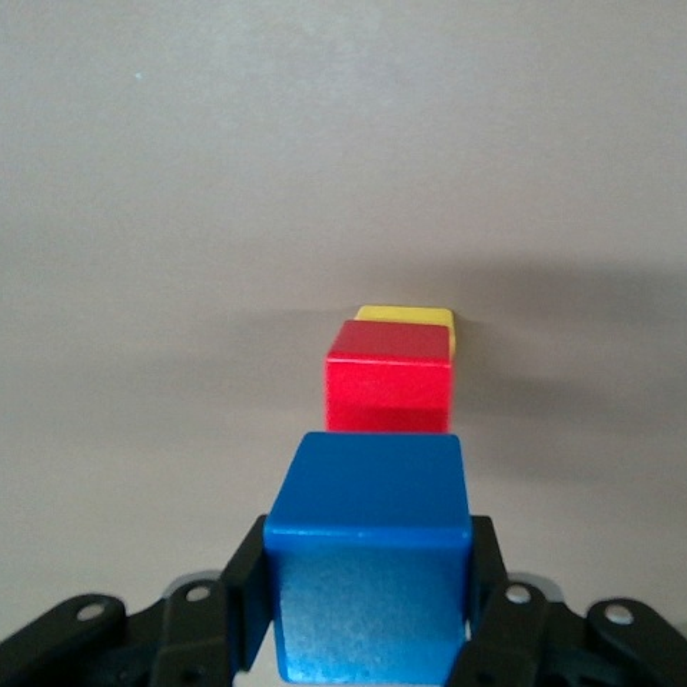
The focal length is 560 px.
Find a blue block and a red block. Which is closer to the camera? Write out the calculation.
Blue block: pixel (368, 566), depth: about 13.0 cm
Red block: pixel (390, 377), depth: about 20.5 cm
Comparison: 13.0 < 20.5
Answer: blue block
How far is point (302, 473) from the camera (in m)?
0.15
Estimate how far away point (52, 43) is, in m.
0.27
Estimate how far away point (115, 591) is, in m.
0.37
